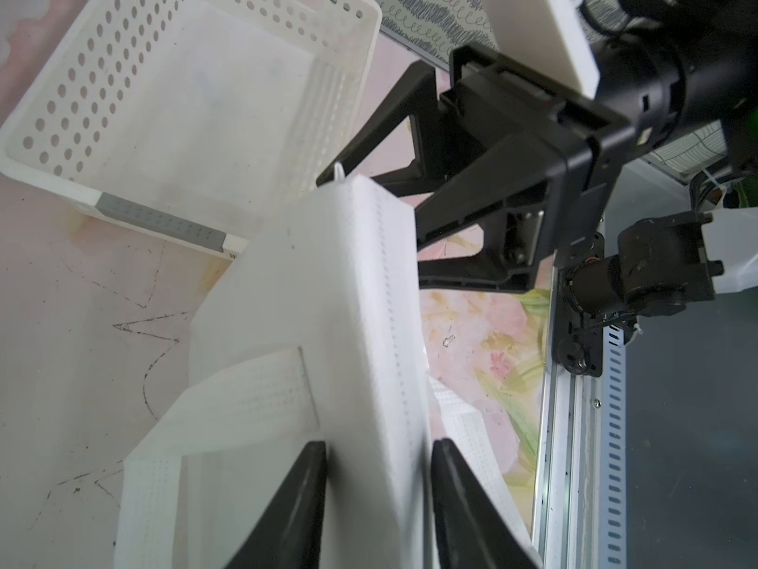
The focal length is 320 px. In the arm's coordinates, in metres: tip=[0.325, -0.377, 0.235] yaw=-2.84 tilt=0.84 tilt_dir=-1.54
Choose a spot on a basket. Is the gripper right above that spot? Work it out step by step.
Basket: at (78, 97)
Spot straight below the gripper: (378, 457)
Error right in the picture ~ -0.199 m
Error up in the picture ~ 0.222 m
Picture right, in the arm's axes = (cos(yaw), sin(yaw)) = (cos(-2.84), sin(-2.84)) = (-0.955, -0.297)
Picture up, in the arm's axes = (-sin(yaw), cos(yaw)) = (0.297, -0.955)
Move = error right * picture right + error up * picture up = -0.199 * (-0.955, -0.297) + 0.222 * (0.297, -0.955) = (0.256, -0.153) m
New position = tip + move = (0.325, -0.377) + (0.256, -0.153) = (0.581, -0.530) m
Distance to move = sqrt(0.256**2 + (-0.153)**2) = 0.298 m
Lined up (within 0.02 m)? 0.298 >= 0.02, so no
